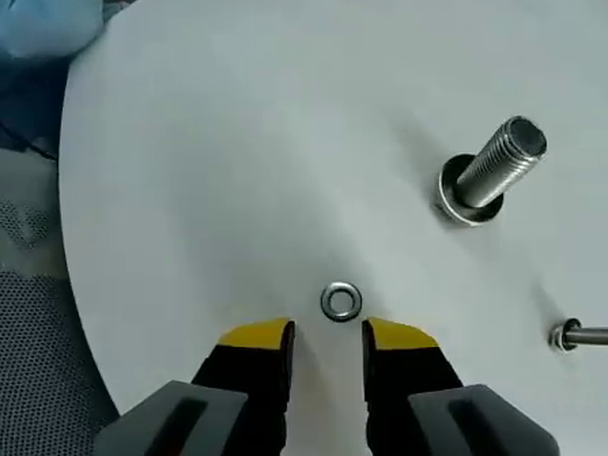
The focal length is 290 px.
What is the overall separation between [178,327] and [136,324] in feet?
0.10

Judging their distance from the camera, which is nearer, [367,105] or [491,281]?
[491,281]

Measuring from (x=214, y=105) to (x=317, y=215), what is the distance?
0.338 feet

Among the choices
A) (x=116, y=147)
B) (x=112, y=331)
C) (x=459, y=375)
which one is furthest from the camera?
(x=116, y=147)

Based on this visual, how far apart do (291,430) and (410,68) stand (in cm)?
22.5

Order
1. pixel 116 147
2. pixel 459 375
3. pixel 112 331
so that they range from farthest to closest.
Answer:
pixel 116 147, pixel 112 331, pixel 459 375

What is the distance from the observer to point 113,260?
0.506 ft

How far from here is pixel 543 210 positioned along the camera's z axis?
12.5 centimetres

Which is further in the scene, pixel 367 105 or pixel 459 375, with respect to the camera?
pixel 367 105

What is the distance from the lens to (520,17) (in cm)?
16.2

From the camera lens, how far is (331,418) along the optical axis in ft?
0.39

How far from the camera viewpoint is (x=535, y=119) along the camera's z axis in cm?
13.7

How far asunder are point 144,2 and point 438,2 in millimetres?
350

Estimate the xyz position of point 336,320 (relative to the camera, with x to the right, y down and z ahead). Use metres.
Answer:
(0.015, 0.044, 0.130)

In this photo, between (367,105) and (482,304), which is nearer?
(482,304)

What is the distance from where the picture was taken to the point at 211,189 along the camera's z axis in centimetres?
15.6

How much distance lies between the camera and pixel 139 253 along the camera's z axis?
153 mm

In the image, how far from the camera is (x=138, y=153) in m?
0.17

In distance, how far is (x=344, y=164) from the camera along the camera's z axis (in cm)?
14.8

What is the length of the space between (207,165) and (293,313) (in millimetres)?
96

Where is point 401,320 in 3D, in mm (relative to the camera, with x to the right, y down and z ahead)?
(46, 45, 126)

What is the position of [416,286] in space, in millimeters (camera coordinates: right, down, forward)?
(53, 29, 129)

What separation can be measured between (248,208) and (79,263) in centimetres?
13.7
